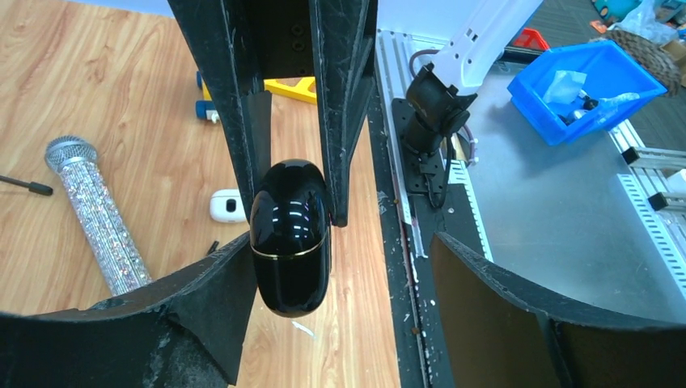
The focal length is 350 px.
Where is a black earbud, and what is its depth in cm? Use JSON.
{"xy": [289, 214], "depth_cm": 9.6}
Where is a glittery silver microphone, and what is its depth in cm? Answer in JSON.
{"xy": [69, 153], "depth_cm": 40.7}
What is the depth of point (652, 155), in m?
0.699
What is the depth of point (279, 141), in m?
0.540
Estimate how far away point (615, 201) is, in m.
0.640
